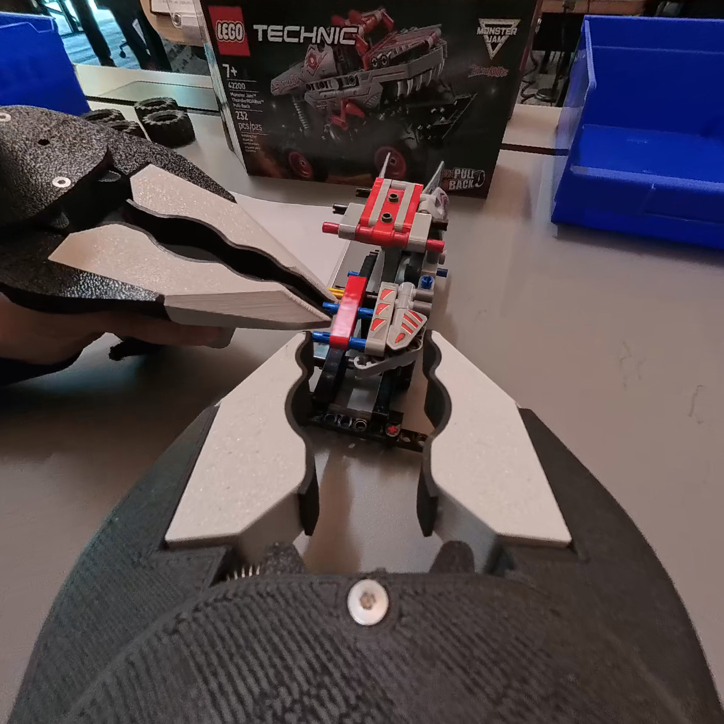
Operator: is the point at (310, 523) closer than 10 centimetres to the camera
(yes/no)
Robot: yes
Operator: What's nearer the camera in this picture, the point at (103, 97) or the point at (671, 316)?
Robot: the point at (671, 316)
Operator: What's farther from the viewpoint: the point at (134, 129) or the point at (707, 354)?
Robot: the point at (134, 129)
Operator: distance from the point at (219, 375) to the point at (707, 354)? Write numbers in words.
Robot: thirty-one centimetres
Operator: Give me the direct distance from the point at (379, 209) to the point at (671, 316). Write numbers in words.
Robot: twenty-three centimetres
